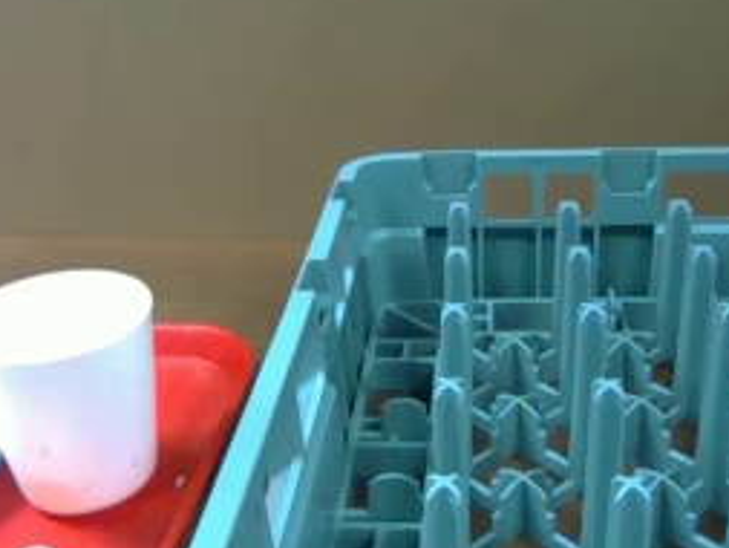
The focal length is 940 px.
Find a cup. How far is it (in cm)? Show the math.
Location: (56, 330)
Endpoints: (50, 275), (60, 514)
Apparent size = √((60 − 50)² + (514 − 275)²) = 239 px
Actual size ≈ 9.8 cm
Depth = focal length × actual size ÷ apparent size = 940 × 9.8 ÷ 239 = 38.5 cm
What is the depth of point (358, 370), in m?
0.43
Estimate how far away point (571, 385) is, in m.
0.43
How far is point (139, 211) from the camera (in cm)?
66.2
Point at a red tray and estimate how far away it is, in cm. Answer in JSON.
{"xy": [119, 546], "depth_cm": 36.6}
